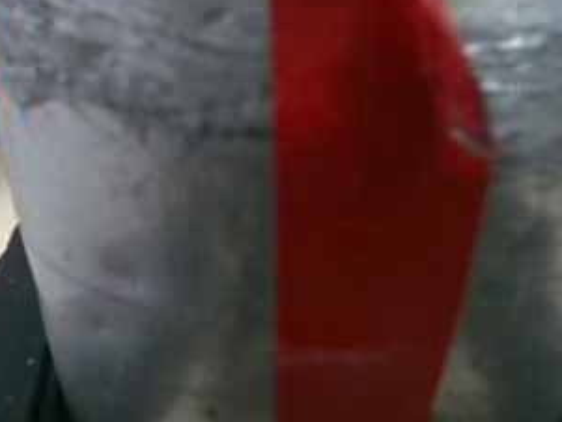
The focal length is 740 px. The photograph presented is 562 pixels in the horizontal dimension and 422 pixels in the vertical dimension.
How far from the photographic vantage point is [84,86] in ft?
0.168

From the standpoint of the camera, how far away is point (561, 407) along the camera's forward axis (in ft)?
0.208

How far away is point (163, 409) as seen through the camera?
0.188 ft

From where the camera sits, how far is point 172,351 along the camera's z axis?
54mm

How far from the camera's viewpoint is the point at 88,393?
0.199 ft

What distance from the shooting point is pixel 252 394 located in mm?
55

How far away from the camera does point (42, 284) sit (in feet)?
0.191

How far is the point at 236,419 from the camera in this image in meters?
0.057

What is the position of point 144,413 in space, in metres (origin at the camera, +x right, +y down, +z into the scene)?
(-0.011, 0.016, 0.058)

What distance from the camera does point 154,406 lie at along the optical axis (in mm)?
58
